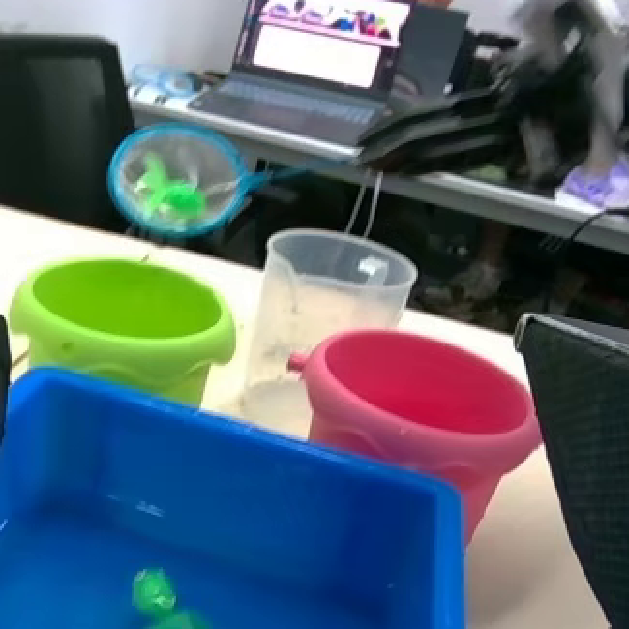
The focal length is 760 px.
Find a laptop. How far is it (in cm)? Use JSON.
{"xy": [314, 64], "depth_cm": 146.9}
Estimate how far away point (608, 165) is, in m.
0.37
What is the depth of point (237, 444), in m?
0.31
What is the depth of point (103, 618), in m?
0.29
